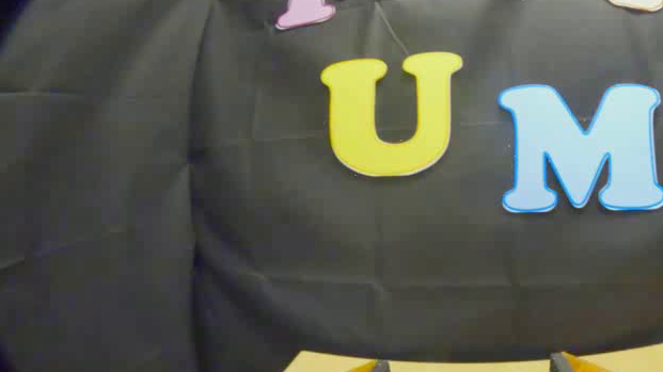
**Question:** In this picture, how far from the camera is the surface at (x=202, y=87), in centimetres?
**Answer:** The estimated depth of the surface at (x=202, y=87) from the camera is 120.2 cm.

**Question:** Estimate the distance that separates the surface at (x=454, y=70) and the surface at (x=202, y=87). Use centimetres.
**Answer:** Straight-line distance, the surface at (x=454, y=70) to the surface at (x=202, y=87): 92.3 cm.

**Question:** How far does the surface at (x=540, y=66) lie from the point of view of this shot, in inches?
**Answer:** Looking through the camera, the surface at (x=540, y=66) is about 28.0 in away.

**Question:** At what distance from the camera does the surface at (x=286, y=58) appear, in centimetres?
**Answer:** The surface at (x=286, y=58) has a depth from the camera of 104.4 cm.

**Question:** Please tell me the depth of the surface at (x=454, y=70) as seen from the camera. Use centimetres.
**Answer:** The surface at (x=454, y=70) has a depth from the camera of 80.9 cm.

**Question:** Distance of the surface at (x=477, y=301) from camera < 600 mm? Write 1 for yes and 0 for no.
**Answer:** 0

